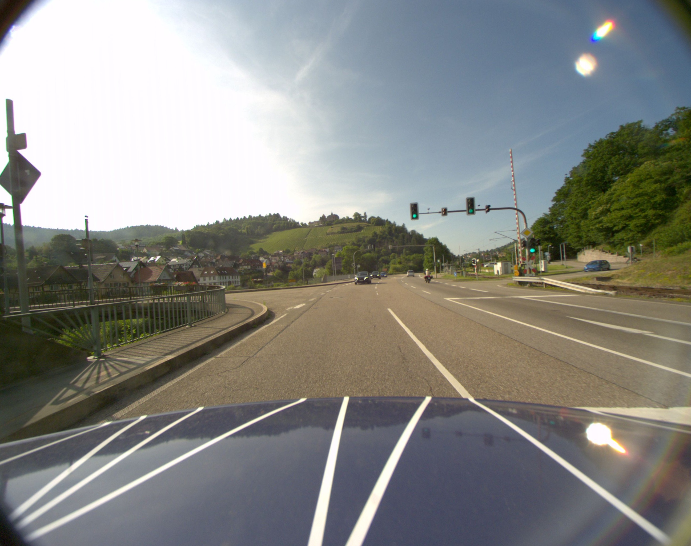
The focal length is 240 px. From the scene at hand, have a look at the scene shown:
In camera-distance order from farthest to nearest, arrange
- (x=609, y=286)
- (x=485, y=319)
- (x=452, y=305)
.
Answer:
(x=609, y=286) > (x=452, y=305) > (x=485, y=319)

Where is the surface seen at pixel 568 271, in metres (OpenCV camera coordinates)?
(38.14, -0.83, 41.82)

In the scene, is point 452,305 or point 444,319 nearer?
point 444,319

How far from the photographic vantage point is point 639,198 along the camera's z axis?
4591cm

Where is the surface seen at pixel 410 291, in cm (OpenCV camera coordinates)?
(606, 147, 2304)

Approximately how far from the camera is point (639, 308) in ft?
32.4

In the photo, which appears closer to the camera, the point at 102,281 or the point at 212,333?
the point at 212,333

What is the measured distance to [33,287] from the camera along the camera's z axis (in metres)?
51.6

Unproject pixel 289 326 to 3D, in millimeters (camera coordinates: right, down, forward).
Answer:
(-1869, 1636, 7852)

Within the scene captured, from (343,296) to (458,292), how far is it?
35.0 ft

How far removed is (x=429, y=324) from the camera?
8247mm

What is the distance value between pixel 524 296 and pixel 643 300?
16.5 ft

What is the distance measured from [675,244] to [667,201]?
104 feet

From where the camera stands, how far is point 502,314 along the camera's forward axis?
9805 mm

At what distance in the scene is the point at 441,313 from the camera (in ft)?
34.2

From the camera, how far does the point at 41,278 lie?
52627 mm

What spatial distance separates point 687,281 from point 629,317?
15826 mm

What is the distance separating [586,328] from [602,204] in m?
66.9

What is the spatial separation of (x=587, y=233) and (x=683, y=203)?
21.5m

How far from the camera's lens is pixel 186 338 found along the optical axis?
19.8 feet

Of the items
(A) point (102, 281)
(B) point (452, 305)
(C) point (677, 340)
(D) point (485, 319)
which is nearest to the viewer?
(C) point (677, 340)

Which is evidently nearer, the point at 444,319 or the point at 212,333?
the point at 212,333

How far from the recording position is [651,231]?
145ft
